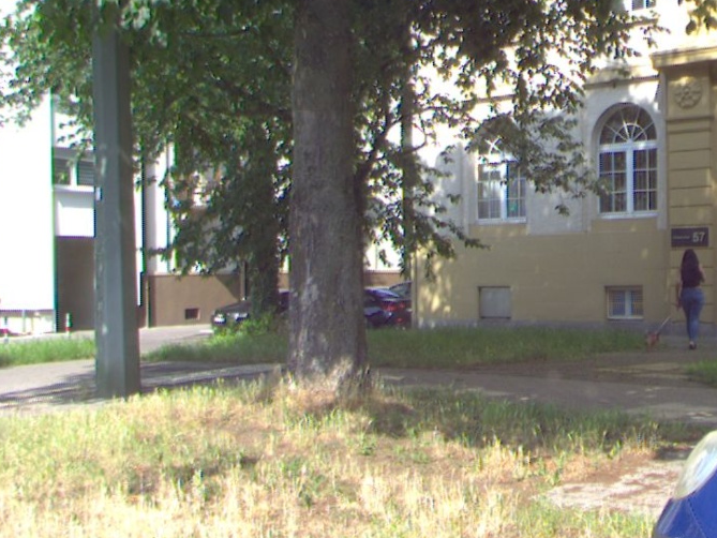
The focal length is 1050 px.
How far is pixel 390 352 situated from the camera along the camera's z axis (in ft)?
54.3

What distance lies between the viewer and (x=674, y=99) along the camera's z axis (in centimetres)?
2021

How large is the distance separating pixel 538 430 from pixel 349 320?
231 cm

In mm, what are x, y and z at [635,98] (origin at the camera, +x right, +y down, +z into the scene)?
(5776, -3437, 21391)

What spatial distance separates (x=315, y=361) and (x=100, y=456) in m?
2.37

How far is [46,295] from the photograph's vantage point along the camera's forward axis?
34892 mm

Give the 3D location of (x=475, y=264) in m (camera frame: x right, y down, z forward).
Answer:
(2.72, -0.12, 24.05)

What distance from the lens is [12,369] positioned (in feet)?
60.1

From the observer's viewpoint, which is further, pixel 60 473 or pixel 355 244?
pixel 355 244

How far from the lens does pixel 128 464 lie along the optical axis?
702 cm

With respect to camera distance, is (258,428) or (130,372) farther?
(130,372)

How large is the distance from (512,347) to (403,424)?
7.18 meters

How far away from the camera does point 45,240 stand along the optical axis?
34903 millimetres

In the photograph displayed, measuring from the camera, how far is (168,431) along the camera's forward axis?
9059mm

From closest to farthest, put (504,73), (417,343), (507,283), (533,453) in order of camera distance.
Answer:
(533,453) → (504,73) → (417,343) → (507,283)

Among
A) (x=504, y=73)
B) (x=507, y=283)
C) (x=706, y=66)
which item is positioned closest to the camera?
(x=504, y=73)

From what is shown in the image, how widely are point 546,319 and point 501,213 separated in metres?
2.83

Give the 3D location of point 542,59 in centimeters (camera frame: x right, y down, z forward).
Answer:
(257, -280, 1441)

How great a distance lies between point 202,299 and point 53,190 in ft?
22.7

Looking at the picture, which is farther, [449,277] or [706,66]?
[449,277]

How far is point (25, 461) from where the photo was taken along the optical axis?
8278 millimetres

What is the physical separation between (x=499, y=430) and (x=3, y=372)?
11.2 meters

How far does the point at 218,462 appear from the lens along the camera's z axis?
7.93 meters
